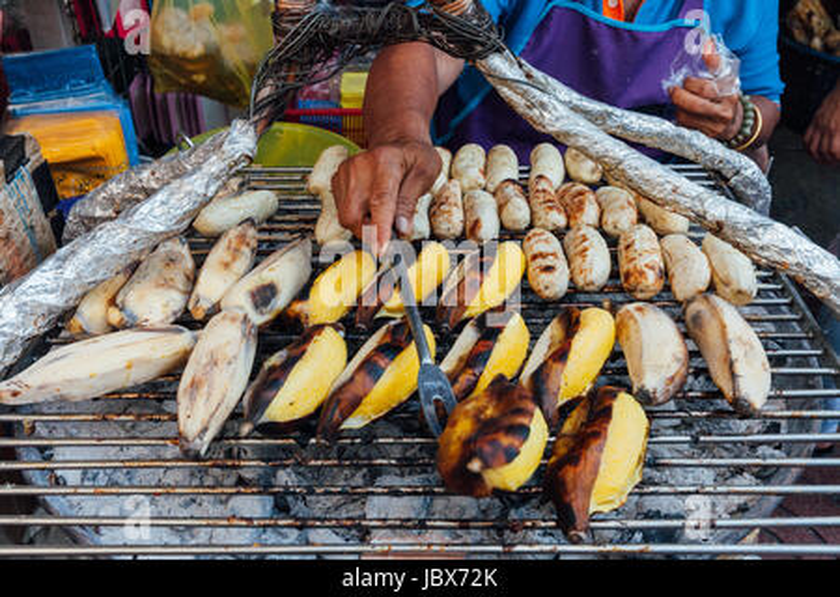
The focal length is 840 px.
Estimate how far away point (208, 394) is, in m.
0.73
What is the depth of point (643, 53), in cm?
110.5
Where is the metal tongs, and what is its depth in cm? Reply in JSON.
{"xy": [428, 366], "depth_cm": 74.4}
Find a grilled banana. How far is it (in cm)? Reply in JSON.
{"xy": [596, 459], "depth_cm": 68.1}
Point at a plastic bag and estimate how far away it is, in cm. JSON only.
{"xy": [706, 66], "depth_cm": 108.5}
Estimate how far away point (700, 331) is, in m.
0.82
